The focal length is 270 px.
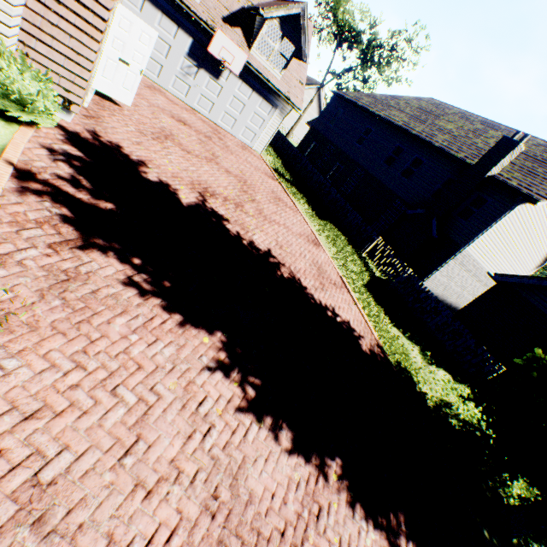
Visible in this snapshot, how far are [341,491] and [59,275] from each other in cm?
573

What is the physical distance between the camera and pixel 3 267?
3.53 m

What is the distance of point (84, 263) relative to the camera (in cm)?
428

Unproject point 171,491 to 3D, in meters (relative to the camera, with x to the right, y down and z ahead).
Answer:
(-1.20, 2.57, 3.23)

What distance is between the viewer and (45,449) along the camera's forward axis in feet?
9.09

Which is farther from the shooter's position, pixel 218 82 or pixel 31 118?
pixel 218 82

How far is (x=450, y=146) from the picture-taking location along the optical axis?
16953mm

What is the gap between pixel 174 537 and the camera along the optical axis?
3.00 meters

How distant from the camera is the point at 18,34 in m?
5.11

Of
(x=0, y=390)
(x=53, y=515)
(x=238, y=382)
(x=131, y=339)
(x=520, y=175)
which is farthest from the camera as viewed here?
(x=520, y=175)

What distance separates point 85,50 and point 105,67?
107 inches

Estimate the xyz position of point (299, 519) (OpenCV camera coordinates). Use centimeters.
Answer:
(38, 358, 399)

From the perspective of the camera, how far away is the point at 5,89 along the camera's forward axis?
464cm

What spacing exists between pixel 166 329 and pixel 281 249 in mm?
5502

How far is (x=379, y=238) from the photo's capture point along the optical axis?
15.3 m

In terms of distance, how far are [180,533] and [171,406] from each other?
53.2 inches

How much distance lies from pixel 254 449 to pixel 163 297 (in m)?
2.87

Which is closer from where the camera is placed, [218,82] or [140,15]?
[140,15]

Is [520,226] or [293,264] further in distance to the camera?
[520,226]

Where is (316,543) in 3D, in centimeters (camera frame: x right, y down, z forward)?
(62, 388, 394)

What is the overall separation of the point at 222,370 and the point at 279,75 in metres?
16.6

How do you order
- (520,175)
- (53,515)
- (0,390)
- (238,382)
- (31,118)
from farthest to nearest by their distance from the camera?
(520,175), (31,118), (238,382), (0,390), (53,515)

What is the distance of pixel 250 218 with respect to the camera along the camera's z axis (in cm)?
934
